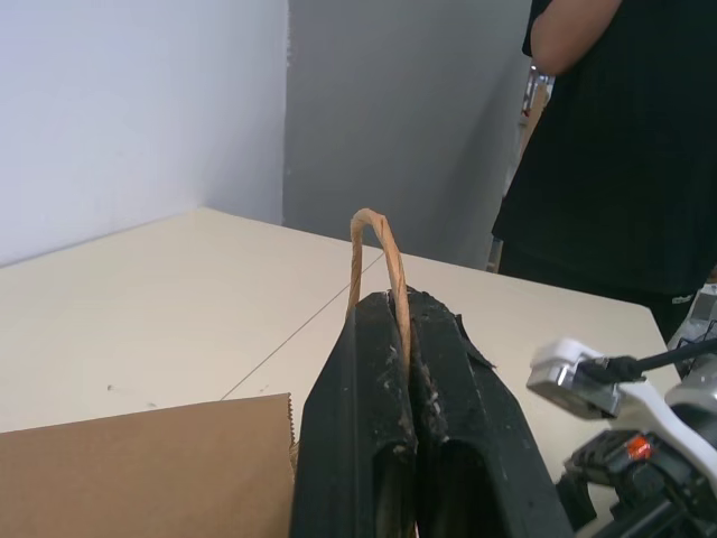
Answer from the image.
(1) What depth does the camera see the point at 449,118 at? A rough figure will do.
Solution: 90 cm
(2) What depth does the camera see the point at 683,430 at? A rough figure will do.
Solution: 20 cm
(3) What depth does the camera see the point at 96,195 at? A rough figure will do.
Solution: 64 cm
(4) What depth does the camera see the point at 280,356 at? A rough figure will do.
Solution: 43 cm
